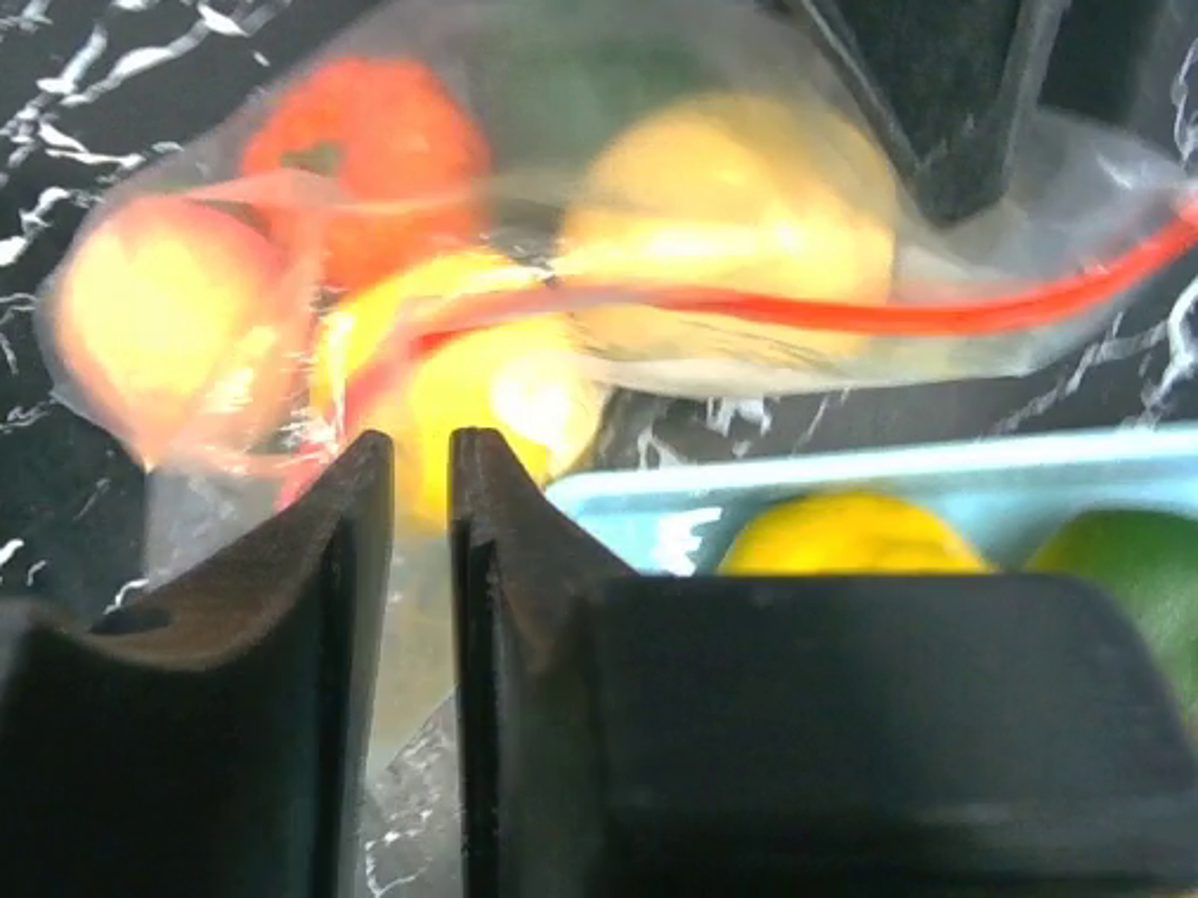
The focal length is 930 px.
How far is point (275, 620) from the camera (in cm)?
7.0
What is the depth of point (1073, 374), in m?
0.29
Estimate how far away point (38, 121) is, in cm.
34.7
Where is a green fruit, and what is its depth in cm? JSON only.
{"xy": [1161, 561], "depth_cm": 23.4}
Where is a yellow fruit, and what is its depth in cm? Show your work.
Location: (840, 532)
Endpoints: (740, 532), (955, 532)
Size in the image = 955 - 740 = 215 px
True size ≈ 5.5 cm
Depth = focal length × true size / size in the image = 930 × 5.5 / 215 = 23.8 cm
